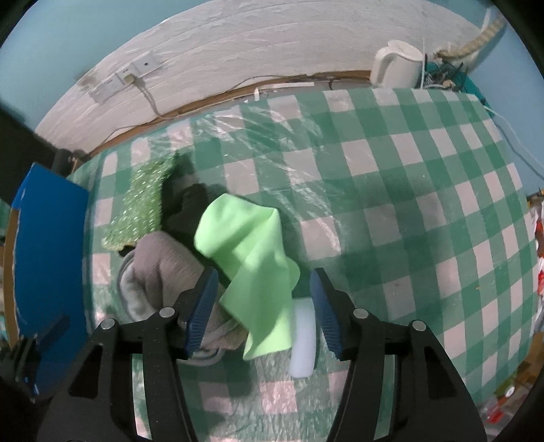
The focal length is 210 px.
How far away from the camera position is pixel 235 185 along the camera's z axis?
198 millimetres

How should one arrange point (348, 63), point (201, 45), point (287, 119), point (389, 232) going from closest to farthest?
point (389, 232)
point (287, 119)
point (201, 45)
point (348, 63)

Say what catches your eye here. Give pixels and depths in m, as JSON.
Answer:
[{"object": "white foam strip", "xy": [303, 340], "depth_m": 0.146}, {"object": "light green cloth", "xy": [252, 258], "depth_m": 0.152}, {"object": "white kettle", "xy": [398, 68], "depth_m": 0.398}]

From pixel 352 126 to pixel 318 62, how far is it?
2.085ft

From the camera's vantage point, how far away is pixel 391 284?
0.15 meters

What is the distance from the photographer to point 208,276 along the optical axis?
0.10 metres

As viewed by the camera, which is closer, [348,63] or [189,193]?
[189,193]

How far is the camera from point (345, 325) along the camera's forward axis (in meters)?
0.07

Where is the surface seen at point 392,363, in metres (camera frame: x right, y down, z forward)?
(0.116, 0.127, 0.127)

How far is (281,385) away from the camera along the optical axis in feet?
0.47

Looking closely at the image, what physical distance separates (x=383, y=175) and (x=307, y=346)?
168 mm

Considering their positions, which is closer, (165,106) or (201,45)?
(201,45)

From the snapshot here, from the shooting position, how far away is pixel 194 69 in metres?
0.58

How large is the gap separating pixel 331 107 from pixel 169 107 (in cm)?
79.6

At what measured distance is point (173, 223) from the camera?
0.534 feet

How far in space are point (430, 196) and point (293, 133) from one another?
6.10 inches

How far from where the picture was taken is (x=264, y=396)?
0.459ft

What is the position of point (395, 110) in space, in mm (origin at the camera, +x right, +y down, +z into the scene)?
(148, -122, 176)
